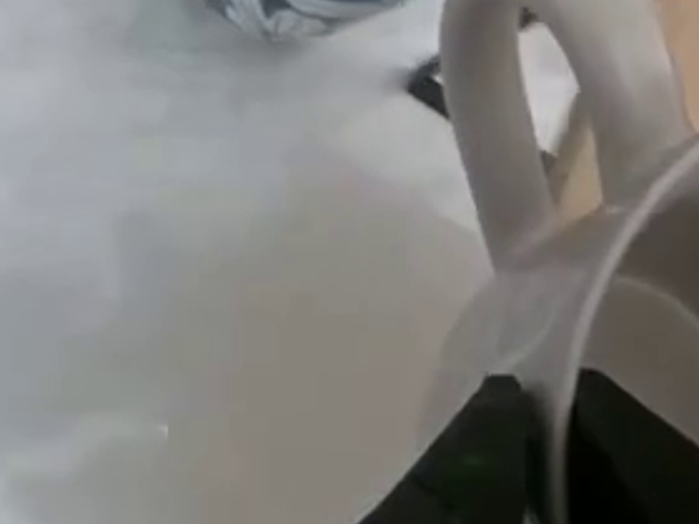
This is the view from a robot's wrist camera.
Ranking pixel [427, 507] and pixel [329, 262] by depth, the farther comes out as pixel [329, 262].
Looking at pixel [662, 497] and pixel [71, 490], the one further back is pixel [71, 490].
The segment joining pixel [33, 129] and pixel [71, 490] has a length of 123 mm.
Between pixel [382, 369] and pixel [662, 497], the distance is 263 mm.
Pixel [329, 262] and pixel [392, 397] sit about 60 mm from each other.
